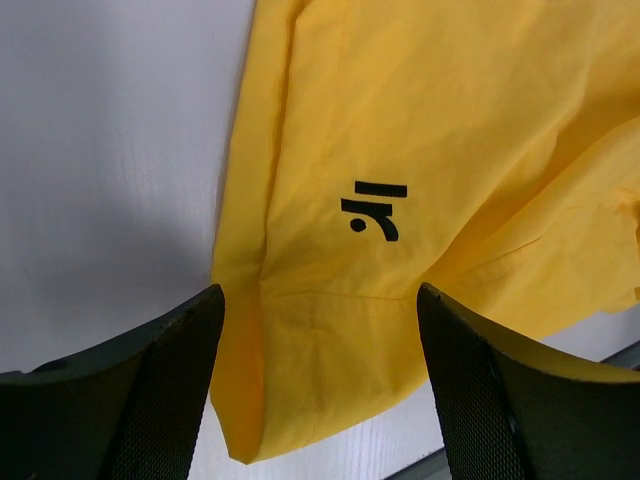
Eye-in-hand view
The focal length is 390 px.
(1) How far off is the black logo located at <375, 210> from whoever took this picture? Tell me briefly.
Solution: The black logo located at <375, 210> appears at a camera distance of 186 millimetres.
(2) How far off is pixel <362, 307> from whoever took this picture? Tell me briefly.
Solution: Pixel <362, 307> appears at a camera distance of 188 millimetres.
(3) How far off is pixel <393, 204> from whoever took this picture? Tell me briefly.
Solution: Pixel <393, 204> appears at a camera distance of 190 millimetres.
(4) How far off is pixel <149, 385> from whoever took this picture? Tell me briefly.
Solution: Pixel <149, 385> appears at a camera distance of 84 millimetres.
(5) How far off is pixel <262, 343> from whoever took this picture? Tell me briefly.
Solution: Pixel <262, 343> appears at a camera distance of 164 millimetres.
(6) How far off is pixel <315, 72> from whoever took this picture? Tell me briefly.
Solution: Pixel <315, 72> appears at a camera distance of 159 millimetres.
